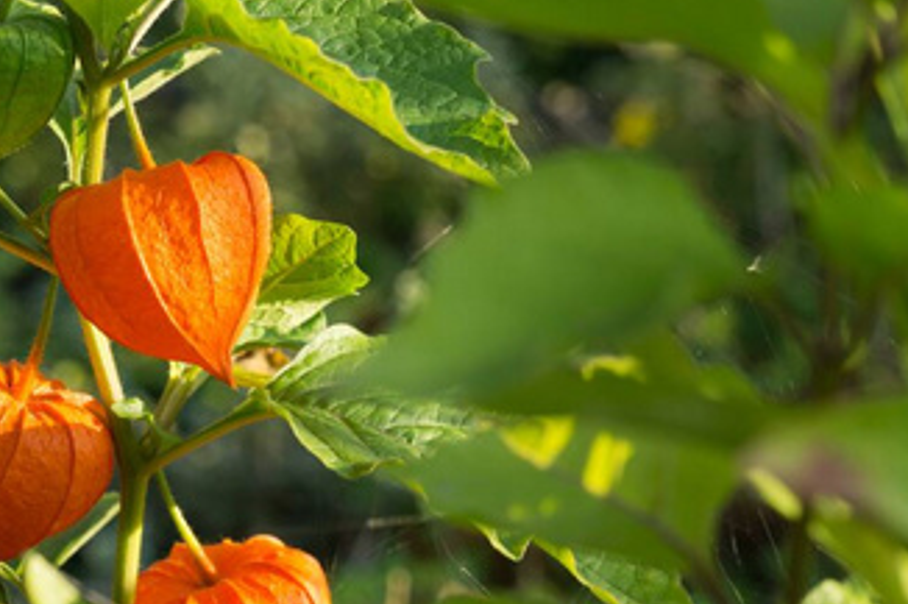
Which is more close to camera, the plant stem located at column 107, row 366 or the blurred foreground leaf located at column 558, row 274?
It looks like the blurred foreground leaf is nearer.
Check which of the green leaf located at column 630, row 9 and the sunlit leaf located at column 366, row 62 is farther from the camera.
The sunlit leaf is farther.
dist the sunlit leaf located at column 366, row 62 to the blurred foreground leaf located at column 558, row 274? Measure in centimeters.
The distance is about 24.8 cm.
